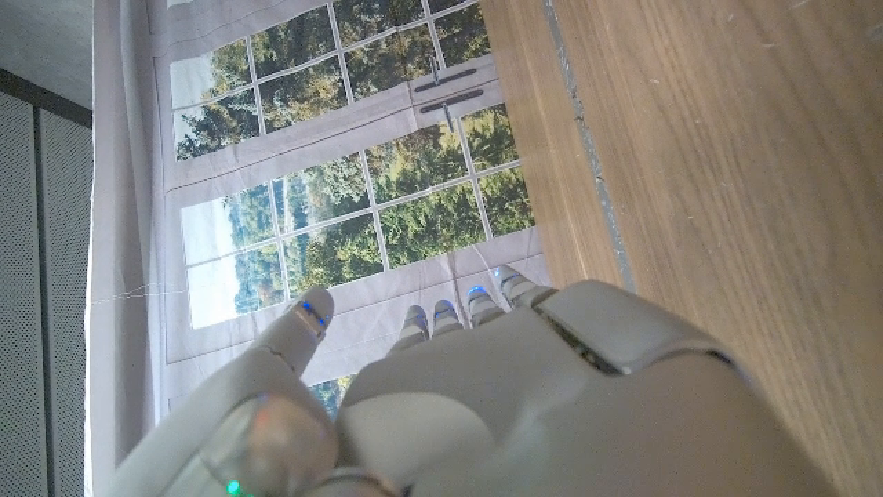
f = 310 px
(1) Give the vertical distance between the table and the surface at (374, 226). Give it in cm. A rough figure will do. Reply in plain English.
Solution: It's 29 centimetres up.
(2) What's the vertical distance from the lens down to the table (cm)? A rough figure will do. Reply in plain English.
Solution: The camera is at 14 centimetres.
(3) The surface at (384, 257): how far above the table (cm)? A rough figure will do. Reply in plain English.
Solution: It's 28 centimetres up.
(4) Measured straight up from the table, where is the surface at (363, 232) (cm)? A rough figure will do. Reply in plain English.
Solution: It's 31 centimetres up.
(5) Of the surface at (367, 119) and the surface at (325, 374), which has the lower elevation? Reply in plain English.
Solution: The surface at (367, 119) is lower.
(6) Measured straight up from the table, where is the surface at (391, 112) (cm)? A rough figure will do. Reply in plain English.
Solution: It's 22 centimetres up.
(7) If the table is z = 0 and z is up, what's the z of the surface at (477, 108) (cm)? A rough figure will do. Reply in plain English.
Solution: Its height is 5 centimetres.
